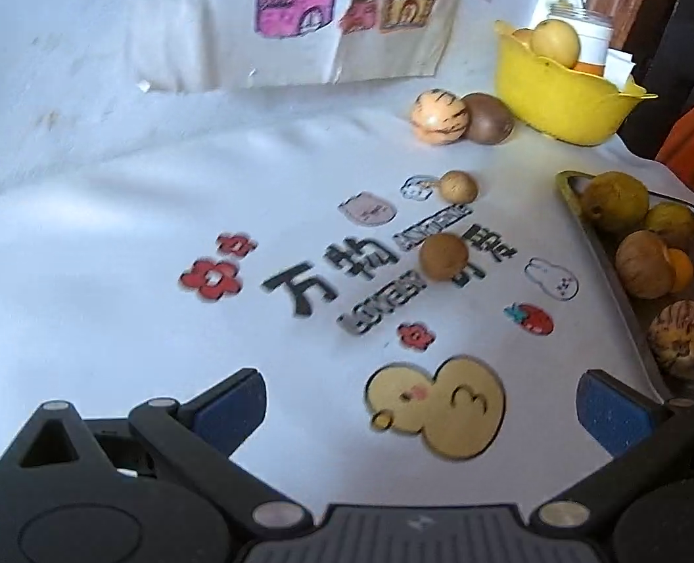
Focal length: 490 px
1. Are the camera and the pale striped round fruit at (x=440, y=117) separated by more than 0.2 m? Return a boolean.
true
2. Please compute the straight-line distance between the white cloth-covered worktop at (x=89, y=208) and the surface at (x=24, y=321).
0.09 m
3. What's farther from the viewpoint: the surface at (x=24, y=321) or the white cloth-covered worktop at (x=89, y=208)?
the white cloth-covered worktop at (x=89, y=208)
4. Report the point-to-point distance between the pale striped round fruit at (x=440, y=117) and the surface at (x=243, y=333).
0.28 m
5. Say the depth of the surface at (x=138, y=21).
0.25 m
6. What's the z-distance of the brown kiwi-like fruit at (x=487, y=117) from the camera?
0.43 m
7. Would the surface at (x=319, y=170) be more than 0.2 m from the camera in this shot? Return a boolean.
true
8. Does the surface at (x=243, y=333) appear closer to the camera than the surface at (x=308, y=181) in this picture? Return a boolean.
true
